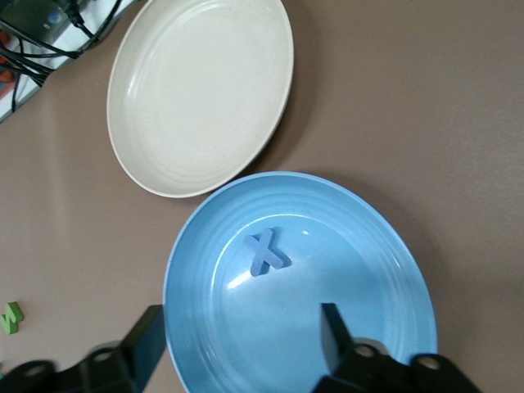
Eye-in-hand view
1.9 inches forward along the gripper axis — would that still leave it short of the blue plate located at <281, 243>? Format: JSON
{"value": true}

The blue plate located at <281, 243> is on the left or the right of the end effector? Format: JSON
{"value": "right"}

